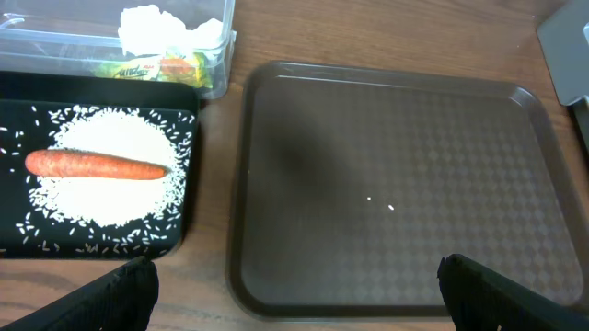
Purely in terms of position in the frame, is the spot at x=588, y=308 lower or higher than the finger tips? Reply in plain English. In the frame, the spot at x=588, y=308 appears lower than the finger tips.
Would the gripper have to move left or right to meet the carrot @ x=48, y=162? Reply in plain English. I'd say left.
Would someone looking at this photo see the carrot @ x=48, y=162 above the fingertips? Yes.
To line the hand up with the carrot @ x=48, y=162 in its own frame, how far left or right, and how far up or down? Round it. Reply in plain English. Shift 25cm left and 5cm down.
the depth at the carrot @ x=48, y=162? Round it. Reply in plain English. I'd estimate 29cm.
